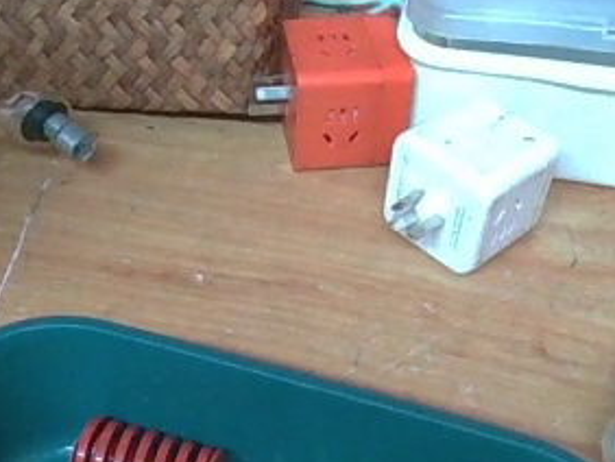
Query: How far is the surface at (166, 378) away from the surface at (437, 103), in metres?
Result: 0.220 metres
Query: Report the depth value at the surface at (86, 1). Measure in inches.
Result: 17.4 inches
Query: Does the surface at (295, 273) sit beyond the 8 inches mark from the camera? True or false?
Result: true
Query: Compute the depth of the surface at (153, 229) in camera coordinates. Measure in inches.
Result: 16.8 inches
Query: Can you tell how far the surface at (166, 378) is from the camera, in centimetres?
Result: 29.4 centimetres
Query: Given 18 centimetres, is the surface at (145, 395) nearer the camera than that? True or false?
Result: false
